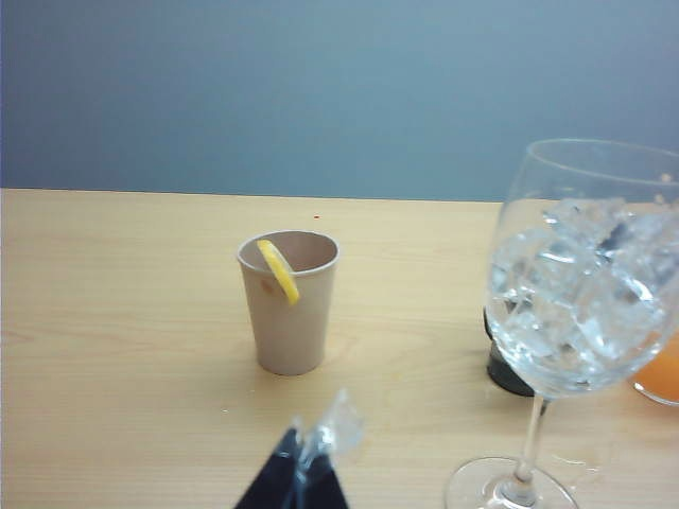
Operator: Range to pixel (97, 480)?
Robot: 0.28 m
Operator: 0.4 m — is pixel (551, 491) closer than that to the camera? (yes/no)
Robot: Yes
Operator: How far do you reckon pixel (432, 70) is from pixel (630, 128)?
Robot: 0.32 m
